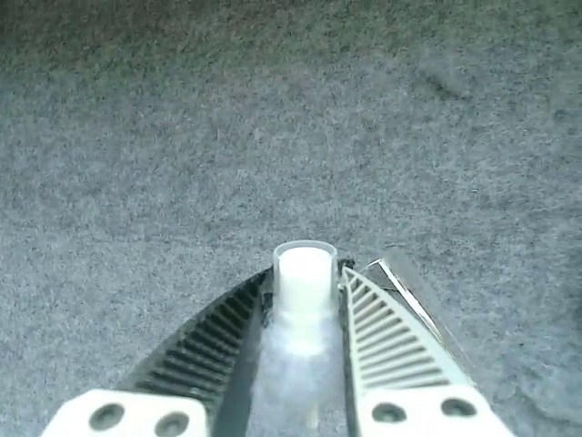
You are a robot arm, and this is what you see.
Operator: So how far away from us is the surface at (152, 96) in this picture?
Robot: That's 32.3 cm.
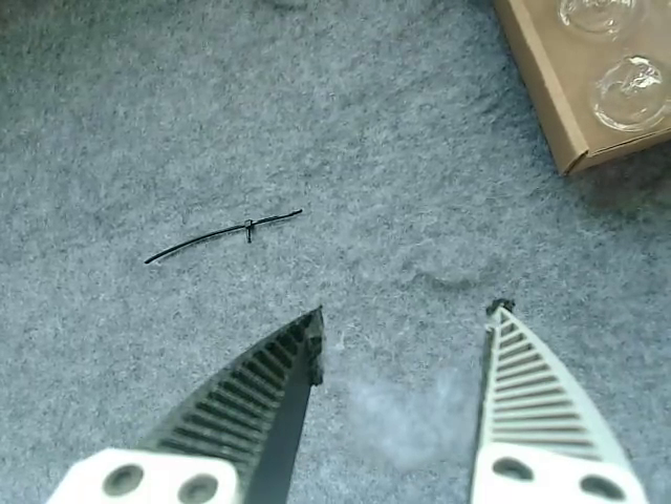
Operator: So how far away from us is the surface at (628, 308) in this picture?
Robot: That's 22.8 cm.
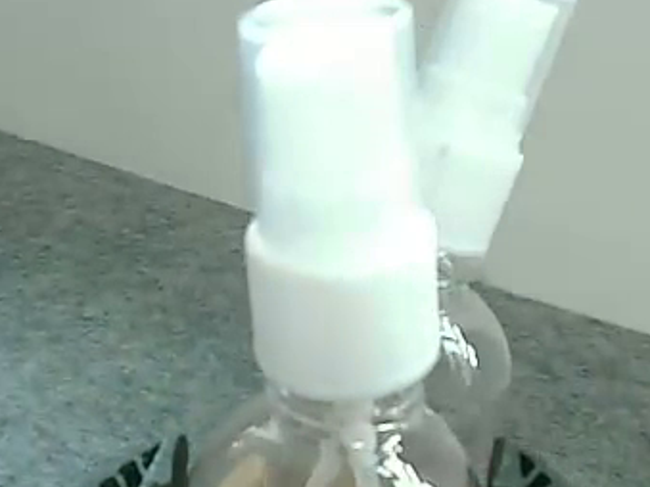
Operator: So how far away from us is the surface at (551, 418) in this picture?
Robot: That's 28.2 cm.
